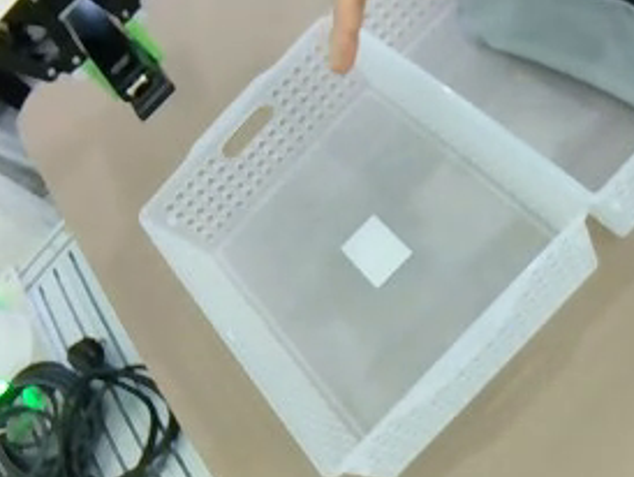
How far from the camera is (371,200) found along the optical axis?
0.625 metres

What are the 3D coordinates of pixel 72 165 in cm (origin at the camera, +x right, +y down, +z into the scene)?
(-26.0, -7.9, 86.9)

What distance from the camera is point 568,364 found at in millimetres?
488

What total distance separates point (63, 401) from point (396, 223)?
47.6 cm

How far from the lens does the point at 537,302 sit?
477 millimetres

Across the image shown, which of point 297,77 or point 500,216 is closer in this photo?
point 500,216

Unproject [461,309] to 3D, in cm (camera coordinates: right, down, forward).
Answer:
(9.4, 4.6, 54.3)

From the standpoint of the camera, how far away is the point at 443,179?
0.597 m

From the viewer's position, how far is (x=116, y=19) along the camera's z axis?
1.849 ft

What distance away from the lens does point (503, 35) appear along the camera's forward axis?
60.3 centimetres

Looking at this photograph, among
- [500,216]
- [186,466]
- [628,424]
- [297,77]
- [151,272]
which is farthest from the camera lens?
[186,466]

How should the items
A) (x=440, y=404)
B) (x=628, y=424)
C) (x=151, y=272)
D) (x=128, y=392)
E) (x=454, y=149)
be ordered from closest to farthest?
1. (x=628, y=424)
2. (x=440, y=404)
3. (x=454, y=149)
4. (x=151, y=272)
5. (x=128, y=392)

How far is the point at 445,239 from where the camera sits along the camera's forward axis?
57.4cm

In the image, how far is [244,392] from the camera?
2.015 ft

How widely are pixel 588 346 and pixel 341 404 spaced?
0.172 metres

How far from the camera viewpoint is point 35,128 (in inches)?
37.36

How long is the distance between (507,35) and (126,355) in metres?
0.526

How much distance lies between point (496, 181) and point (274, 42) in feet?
0.997

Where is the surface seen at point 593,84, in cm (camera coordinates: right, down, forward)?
(18.8, -10.9, 55.3)

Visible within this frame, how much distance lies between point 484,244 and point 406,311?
0.229ft

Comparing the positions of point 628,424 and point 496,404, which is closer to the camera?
point 628,424

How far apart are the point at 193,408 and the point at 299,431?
174mm

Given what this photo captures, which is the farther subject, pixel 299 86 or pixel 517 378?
pixel 299 86
